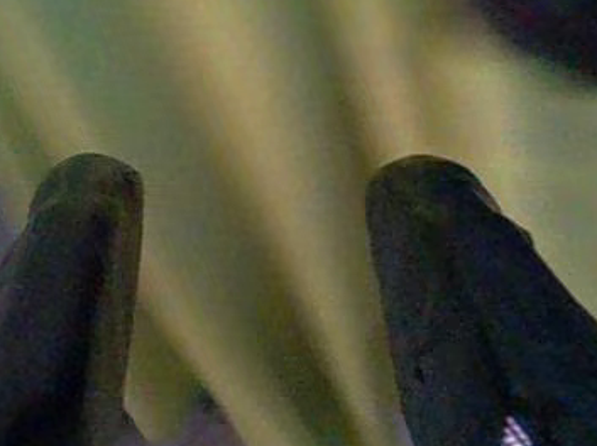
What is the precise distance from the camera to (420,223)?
8.6 cm

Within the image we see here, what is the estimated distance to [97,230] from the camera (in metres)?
0.07

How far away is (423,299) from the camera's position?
0.264ft

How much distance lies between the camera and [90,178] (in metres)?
0.09

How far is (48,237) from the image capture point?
0.230ft

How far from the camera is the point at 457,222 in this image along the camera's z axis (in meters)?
0.08

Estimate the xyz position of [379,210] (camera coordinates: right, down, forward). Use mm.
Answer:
(11, -2, 100)

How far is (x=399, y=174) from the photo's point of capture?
10.1 centimetres

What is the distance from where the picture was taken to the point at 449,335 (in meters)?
0.07

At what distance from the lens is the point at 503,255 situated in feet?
0.25
